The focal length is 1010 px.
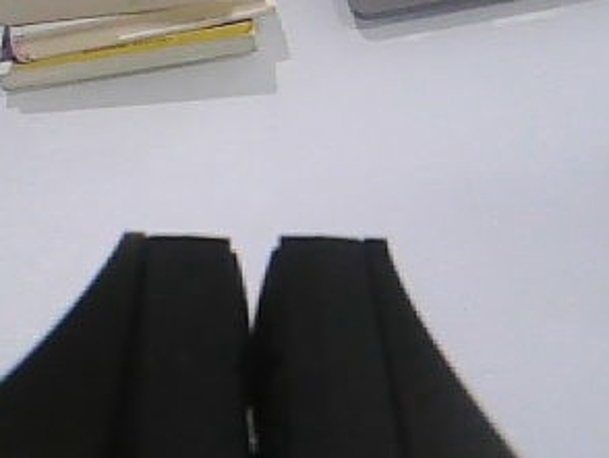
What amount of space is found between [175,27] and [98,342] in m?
0.512

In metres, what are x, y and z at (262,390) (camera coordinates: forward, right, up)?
(0.095, -0.004, -0.014)

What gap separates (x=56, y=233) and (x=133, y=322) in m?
0.425

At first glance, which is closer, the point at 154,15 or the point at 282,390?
the point at 282,390

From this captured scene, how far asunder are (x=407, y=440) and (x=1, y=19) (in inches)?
21.07

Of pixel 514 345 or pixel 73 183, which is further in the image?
pixel 73 183

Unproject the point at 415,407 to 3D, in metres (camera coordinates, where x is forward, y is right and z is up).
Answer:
(0.088, 0.009, -0.014)

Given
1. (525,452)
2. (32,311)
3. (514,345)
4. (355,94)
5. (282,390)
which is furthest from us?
(355,94)

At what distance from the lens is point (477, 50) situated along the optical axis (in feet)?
1.903

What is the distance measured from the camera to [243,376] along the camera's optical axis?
0.093 metres

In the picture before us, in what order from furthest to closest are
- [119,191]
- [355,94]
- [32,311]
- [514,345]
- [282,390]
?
[355,94] → [119,191] → [32,311] → [514,345] → [282,390]

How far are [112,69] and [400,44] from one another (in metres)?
0.171

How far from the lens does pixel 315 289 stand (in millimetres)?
106

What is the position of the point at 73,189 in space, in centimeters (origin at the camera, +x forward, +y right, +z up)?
(53.0, -12.1, 2.0)

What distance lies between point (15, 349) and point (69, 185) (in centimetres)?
10.4

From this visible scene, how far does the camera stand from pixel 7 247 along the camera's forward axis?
504 millimetres

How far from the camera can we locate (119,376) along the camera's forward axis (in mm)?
88

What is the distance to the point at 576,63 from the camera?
0.565 meters

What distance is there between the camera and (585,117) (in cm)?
53.4

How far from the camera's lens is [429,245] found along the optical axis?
0.483 m

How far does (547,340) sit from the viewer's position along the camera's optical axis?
17.42 inches

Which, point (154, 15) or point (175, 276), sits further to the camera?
point (154, 15)
